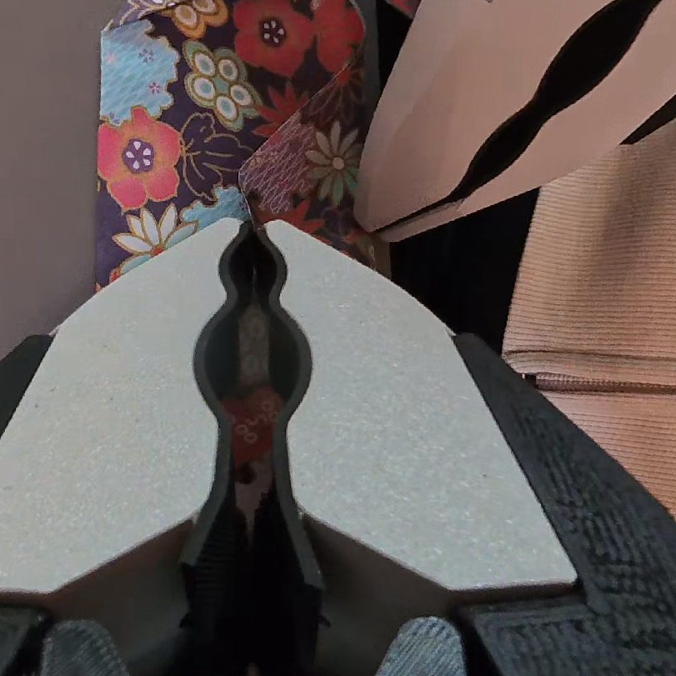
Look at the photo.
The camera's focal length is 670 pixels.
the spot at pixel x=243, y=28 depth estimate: 14 centimeters
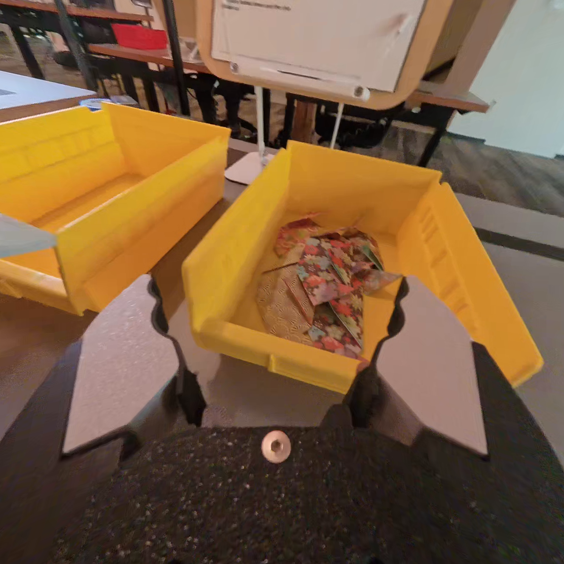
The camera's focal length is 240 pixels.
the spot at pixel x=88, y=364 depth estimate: 7 centimeters
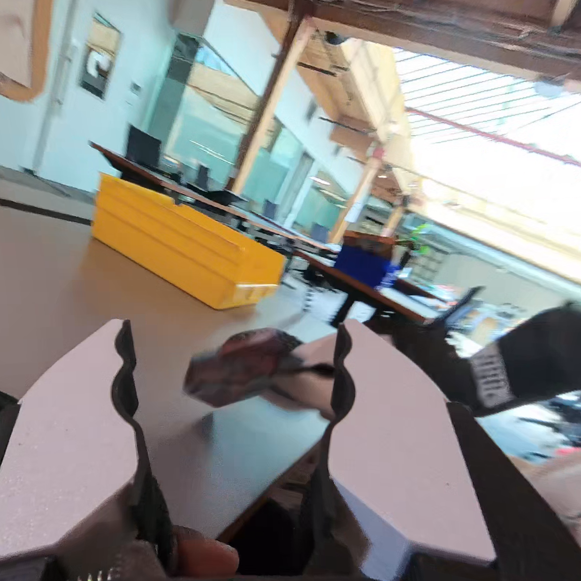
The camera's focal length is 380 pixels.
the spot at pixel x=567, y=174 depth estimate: 571 centimeters
